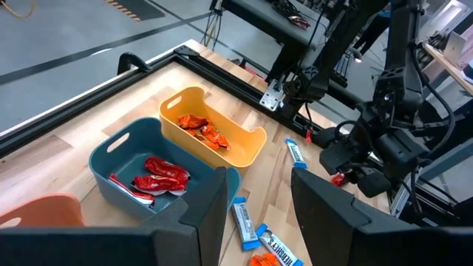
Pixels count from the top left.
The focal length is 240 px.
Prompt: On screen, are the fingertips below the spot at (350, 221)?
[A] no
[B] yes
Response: A

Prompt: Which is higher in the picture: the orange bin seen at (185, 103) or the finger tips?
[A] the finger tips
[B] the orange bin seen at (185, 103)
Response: B

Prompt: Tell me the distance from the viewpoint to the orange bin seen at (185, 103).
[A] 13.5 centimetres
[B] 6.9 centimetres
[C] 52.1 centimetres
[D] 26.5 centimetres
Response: C

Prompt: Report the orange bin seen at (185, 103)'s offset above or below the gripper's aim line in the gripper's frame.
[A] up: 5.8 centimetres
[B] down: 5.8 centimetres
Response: B

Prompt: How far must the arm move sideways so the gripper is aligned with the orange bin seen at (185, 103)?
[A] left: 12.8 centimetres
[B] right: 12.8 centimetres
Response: A

